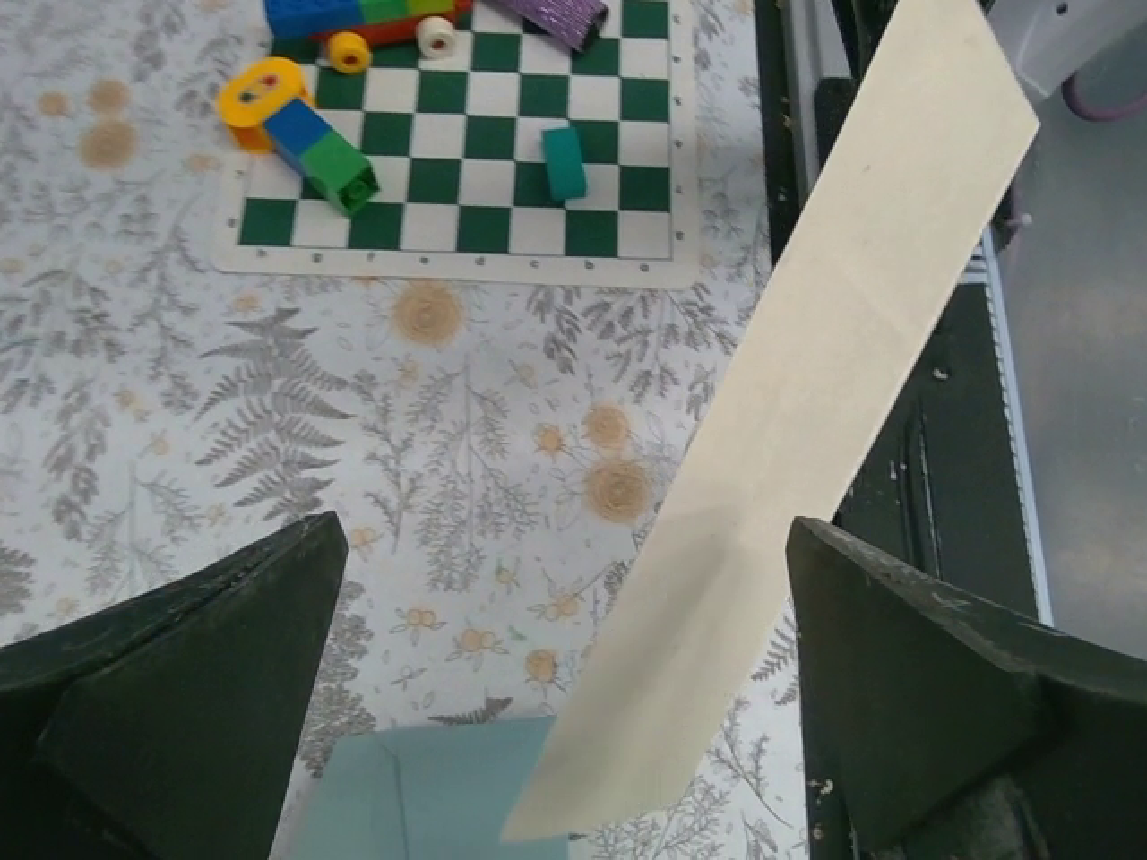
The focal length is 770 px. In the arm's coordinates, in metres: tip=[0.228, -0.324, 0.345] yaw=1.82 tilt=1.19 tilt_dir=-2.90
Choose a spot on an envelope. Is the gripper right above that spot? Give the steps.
Envelope: pixel (416, 792)
Where the gripper would land: (554, 642)
Error right in the picture ≈ -0.077 m
Error up in the picture ≈ -0.082 m
Picture right, in the arm's axes = (cos(yaw), sin(yaw)) = (cos(1.82), sin(1.82)) = (-0.247, 0.969)
Picture up, in the arm's axes = (-sin(yaw), cos(yaw)) = (-0.969, -0.247)
Move = error right · picture right + error up · picture up = -0.077 · (-0.247, 0.969) + (-0.082) · (-0.969, -0.247) = (0.098, -0.054) m
New position = tip + move = (0.228, -0.324) + (0.098, -0.054) = (0.326, -0.378) m
Length of the move = √(0.098² + (-0.054)²) = 0.112 m
Lined up (within 0.02 m)? 0.112 ≥ 0.02, so no
